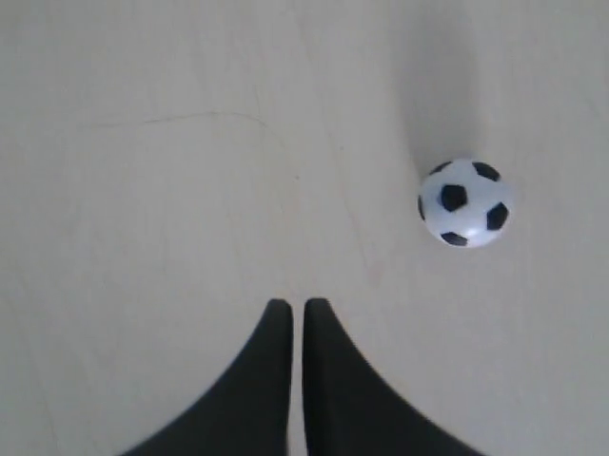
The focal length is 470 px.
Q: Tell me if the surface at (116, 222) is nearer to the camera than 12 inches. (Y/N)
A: Y.
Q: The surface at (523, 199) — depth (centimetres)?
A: 20.7 centimetres.
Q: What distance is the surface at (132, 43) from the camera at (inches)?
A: 7.9 inches.
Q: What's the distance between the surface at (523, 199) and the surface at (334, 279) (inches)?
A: 3.5 inches.
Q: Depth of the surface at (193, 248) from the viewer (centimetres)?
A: 20.8 centimetres.
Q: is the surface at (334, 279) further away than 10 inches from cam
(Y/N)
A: N.
